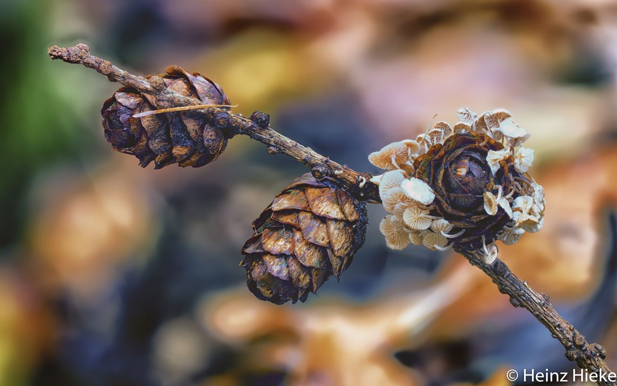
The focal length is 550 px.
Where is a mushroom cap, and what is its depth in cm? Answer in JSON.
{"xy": [388, 155], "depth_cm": 11.4}
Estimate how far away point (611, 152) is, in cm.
14.0
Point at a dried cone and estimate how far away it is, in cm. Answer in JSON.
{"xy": [167, 126], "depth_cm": 11.7}
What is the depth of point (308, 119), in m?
0.135
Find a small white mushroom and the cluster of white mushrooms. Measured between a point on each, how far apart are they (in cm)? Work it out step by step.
Small white mushroom: pixel (505, 126), depth ≈ 11.0 cm
Cluster of white mushrooms: pixel (421, 195), depth ≈ 10.6 cm
Gap across the image ≈ 2.2 cm
Depth gap = 11.0 − 10.6 = 0.4 cm
Straight-line distance = √(gap across the image² + depth gap²) = √(2.2² + 0.4²) = 2.2 cm
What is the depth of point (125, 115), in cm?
11.5
